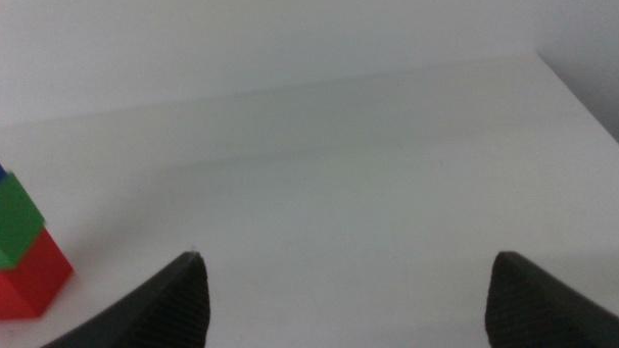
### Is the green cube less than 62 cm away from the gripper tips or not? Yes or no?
yes

